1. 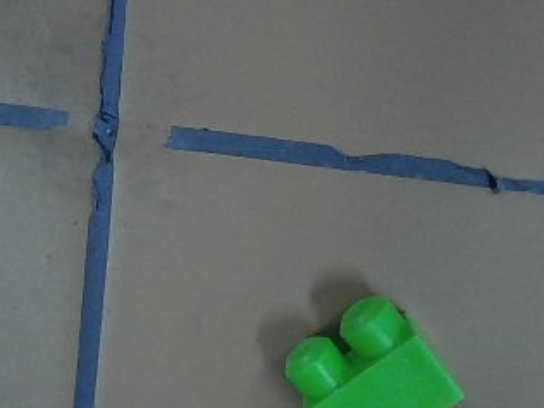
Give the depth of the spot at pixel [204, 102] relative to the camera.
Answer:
35.7 cm
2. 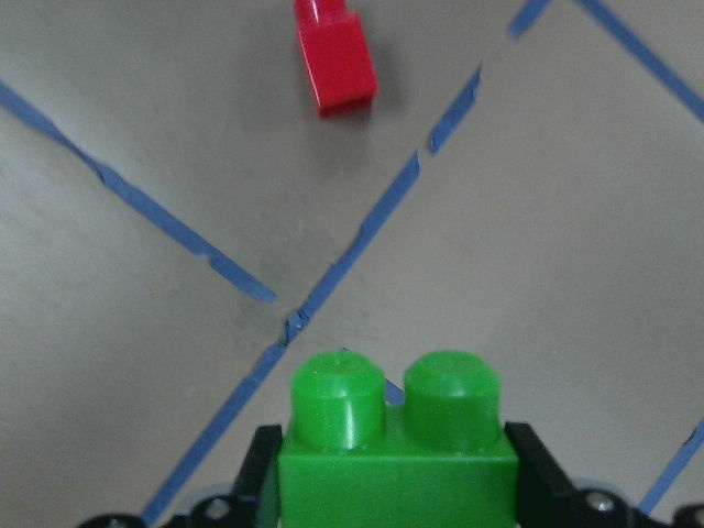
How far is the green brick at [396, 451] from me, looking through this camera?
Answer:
13.5 cm
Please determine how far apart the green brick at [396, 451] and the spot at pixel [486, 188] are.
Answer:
19.0 cm
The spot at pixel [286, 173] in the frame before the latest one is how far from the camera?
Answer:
36.4 cm
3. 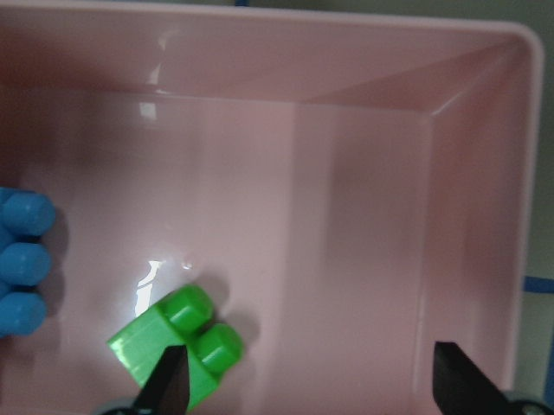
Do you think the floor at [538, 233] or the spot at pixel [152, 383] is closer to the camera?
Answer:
The spot at pixel [152, 383]
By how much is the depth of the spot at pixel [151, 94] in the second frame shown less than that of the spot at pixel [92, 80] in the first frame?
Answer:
8.6 cm
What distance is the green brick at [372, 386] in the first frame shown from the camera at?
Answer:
35.1 cm
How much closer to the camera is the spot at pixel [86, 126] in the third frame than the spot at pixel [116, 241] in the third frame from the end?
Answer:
10.1 cm
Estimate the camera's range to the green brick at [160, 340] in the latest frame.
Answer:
24.1 cm
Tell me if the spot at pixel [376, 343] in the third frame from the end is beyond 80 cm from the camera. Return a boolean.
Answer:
False
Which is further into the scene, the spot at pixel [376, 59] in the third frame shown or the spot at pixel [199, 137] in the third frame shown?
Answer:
The spot at pixel [199, 137] in the third frame shown
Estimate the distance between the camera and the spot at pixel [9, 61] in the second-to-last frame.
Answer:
26.2 cm
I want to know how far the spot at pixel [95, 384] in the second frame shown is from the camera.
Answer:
27.9 cm
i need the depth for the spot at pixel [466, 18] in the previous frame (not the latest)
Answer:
28.0 cm
